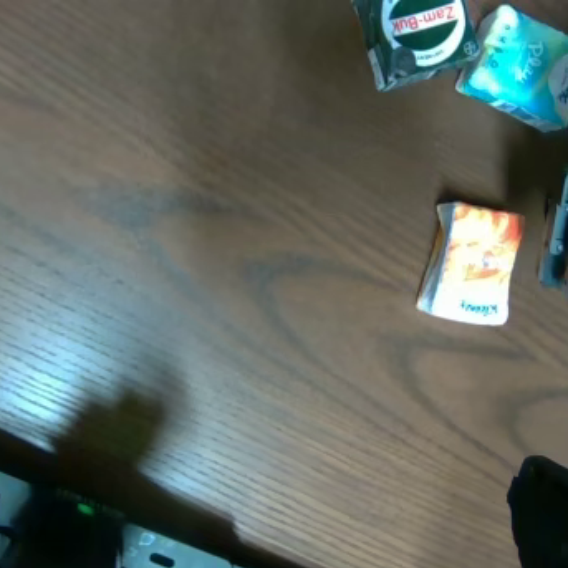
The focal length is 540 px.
Along the gripper's pointing direction, how far is the fingertip plane from the teal packet at [529, 73] in centimeters?
Answer:
Roughly 29.6 cm
what sideways move puts the gripper in line with the teal packet at [529, 73] in centimeters?
Answer:
Right 17.8 cm
